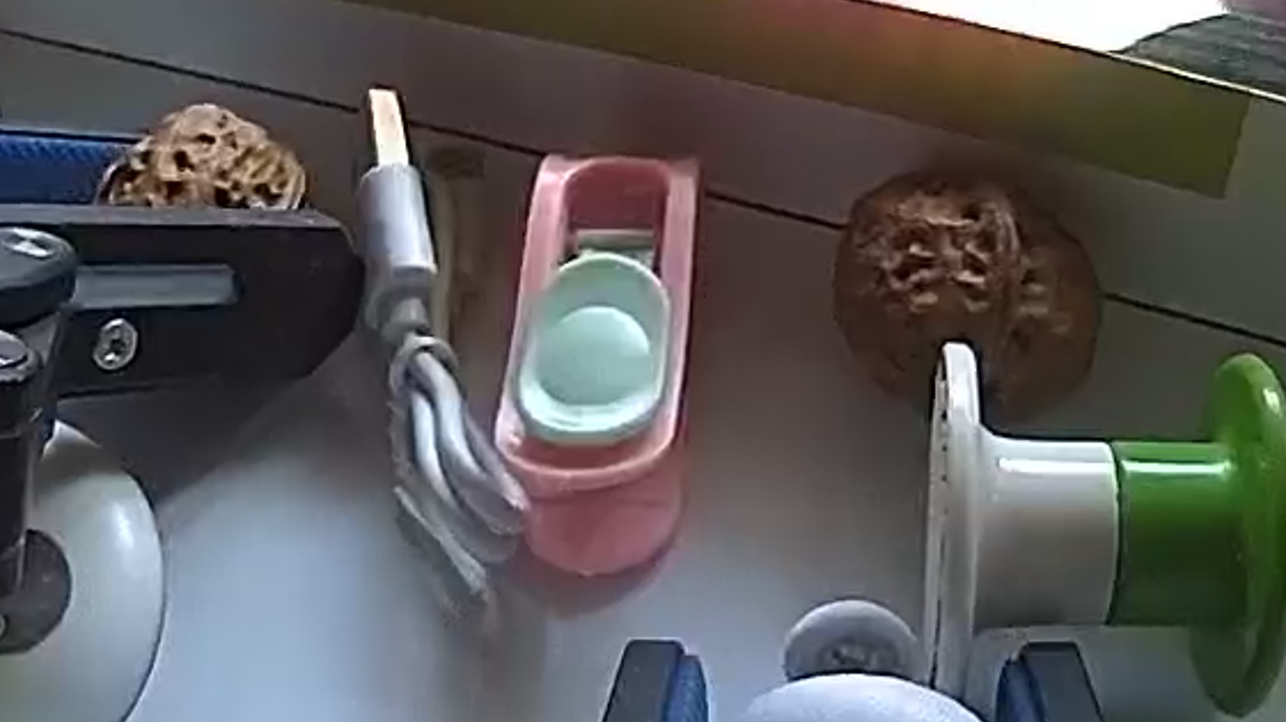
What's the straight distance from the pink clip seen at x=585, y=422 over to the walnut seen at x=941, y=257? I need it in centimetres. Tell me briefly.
Looks like 3.9 cm.
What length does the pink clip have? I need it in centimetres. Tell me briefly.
Roughly 4.5 cm at its longest.
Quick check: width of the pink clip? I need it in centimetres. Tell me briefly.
1.7 cm or so.
